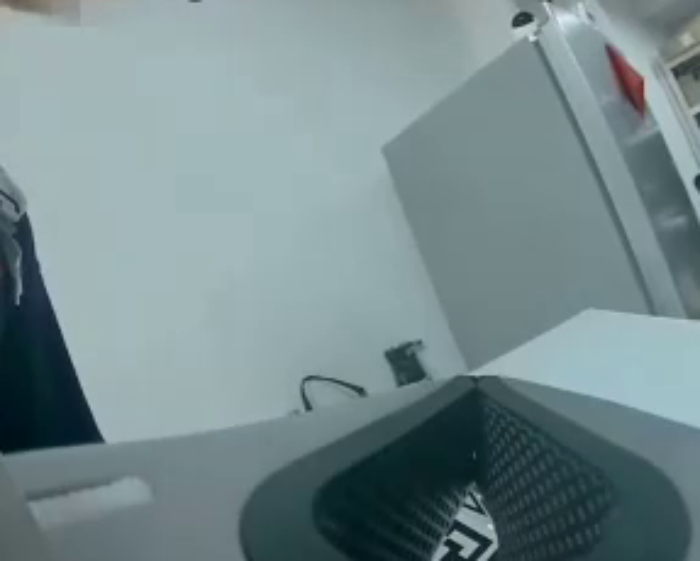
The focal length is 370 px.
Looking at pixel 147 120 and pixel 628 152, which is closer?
pixel 628 152

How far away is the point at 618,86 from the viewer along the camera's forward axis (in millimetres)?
517

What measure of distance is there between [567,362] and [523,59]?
516 millimetres

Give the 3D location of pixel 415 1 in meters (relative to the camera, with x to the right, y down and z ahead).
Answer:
(0.187, -1.077, 1.182)

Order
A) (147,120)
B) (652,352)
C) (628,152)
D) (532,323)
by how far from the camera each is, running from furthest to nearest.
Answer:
(147,120) > (532,323) > (628,152) > (652,352)

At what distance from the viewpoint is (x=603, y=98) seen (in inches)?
17.89

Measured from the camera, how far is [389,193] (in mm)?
1028

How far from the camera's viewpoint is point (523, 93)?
1.789ft

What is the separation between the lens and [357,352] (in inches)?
36.87

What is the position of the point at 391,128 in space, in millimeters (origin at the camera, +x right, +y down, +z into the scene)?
(108, -457, 1063)

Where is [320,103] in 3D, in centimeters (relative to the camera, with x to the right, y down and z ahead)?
(-10.5, -49.3, 100.9)

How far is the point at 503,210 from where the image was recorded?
2.202 feet

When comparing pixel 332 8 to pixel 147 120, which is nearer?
pixel 147 120

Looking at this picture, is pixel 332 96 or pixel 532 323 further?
pixel 332 96

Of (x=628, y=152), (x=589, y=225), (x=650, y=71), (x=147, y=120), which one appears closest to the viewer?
(x=628, y=152)

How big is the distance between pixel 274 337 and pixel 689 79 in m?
3.16

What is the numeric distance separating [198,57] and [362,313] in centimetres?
80.7

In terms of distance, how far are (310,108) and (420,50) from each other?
1.666 ft

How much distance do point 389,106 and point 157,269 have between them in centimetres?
77.6

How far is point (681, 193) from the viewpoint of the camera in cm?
61.0

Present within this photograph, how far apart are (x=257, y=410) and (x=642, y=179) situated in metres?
0.90

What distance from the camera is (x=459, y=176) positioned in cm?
73.8

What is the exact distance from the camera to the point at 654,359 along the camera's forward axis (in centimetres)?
26.4
